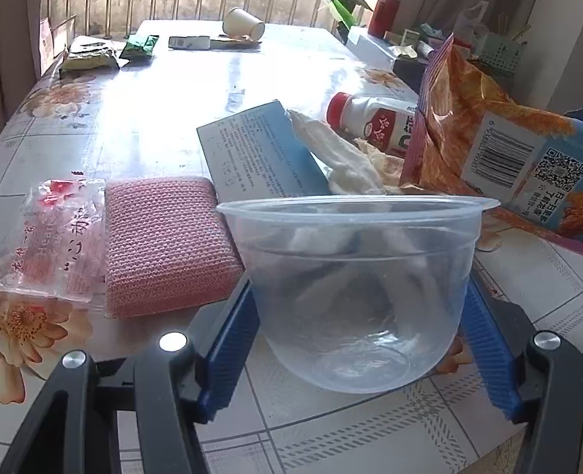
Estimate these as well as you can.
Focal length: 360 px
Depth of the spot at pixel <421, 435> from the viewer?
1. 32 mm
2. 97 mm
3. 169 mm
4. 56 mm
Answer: 3
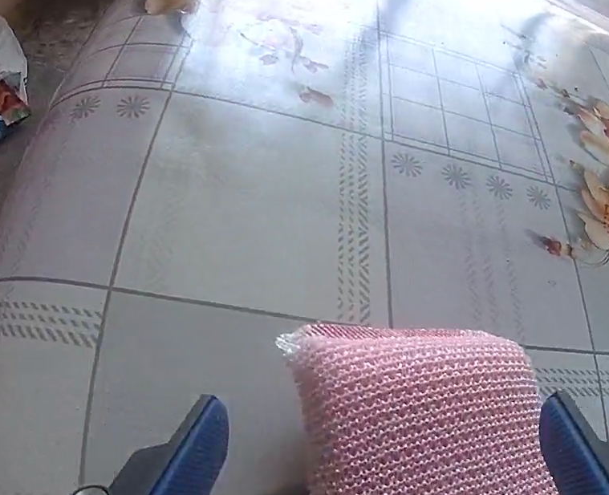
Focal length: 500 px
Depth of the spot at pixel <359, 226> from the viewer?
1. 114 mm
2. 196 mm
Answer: 2
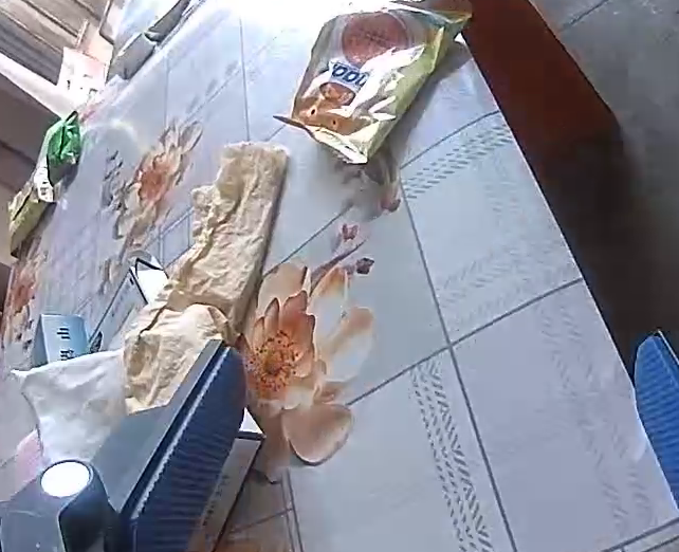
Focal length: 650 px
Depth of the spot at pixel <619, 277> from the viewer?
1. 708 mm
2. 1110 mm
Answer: 1
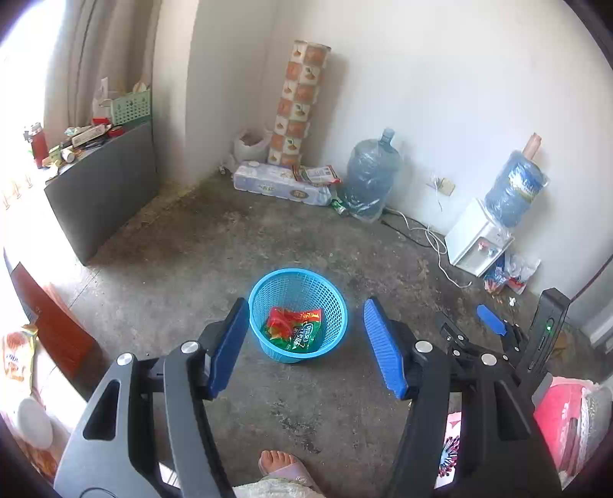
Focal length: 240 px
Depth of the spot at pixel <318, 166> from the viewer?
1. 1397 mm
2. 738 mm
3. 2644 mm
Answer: 1
